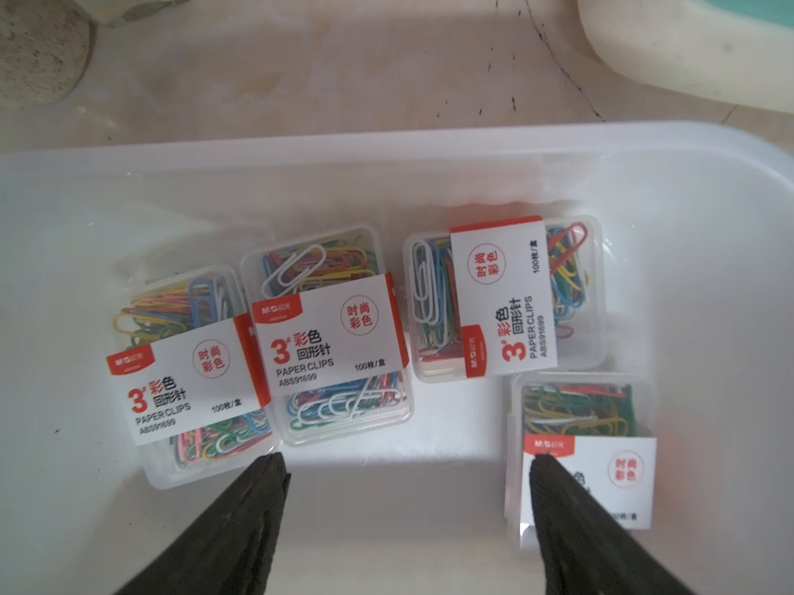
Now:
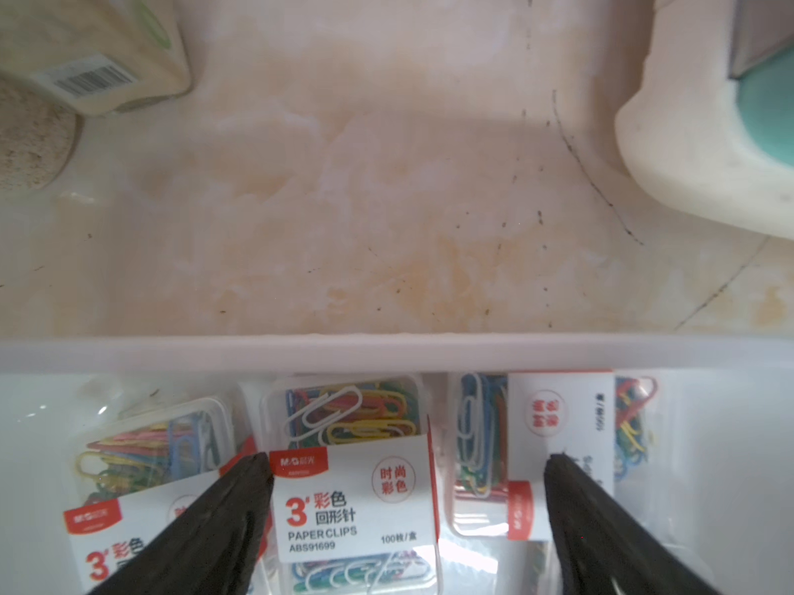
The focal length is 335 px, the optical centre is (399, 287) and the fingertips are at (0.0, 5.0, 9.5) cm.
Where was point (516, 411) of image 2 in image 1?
[461, 266]
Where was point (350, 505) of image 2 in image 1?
[325, 340]
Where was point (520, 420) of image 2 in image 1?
[465, 273]
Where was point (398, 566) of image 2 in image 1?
[374, 396]
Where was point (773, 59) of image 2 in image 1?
out of view
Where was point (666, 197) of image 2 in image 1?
[627, 69]
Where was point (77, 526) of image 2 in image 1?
[118, 369]
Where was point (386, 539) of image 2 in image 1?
[359, 367]
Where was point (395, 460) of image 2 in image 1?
[359, 299]
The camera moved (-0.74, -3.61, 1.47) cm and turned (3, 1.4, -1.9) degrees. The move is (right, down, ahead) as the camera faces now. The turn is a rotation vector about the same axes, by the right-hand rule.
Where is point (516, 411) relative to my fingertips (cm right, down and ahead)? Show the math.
Match in image 1: (461, 266)
Lens distortion: small
Without the rotation = (461, 266) rotated by (-3, -1.4, 1.9) degrees = (453, 286)
Parallax in y = 286 - 411 = -125 px
Pixels from centre = 286 - 287 = -1 px
Depth = (focal length × move down - pixels from centre × move ahead) / parallax = (335 × (-3.61) - (-1) × 1.47) / (-125) = (-1209.35 - (-1.47)) / (-125) = -1207.88 / (-125) = 9.7 cm
Right of the camera ≈ 3.4 cm
Down from the camera ≈ 3.4 cm
From the fingertips = (right, down, depth) - fingertips = (3.4, 3.4, 9.7) - (0.0, 5.0, 9.5) = (3.4, -1.6, 0.2) cm
Between the fingers? maybe
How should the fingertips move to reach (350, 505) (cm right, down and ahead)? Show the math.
Match in image 1: (325, 340)
Lens distortion: small
Without the rotation = (325, 340) rotated by (-3, -1.4, 1.9) degrees = (314, 356)
Parallax in y = 356 - 505 = -149 px
Pixels from centre = 356 - 287 = 69 px
Depth = (focal length × move down - pixels from centre × move ahead) / parallax = (335 × (-3.61) - 69 × 1.47) / (-149) = (-1209.35 - 101.43) / (-149) = -1310.78 / (-149) = 8.8 cm
Right of the camera ≈ -1.3 cm
Down from the camera ≈ 5.4 cm
From the fingertips = (right, down, depth) - fingertips = (-1.3, 5.4, 8.8) - (0.0, 5.0, 9.5) = (-1.3, 0.4, -0.7) cm
Between the fingers? yes
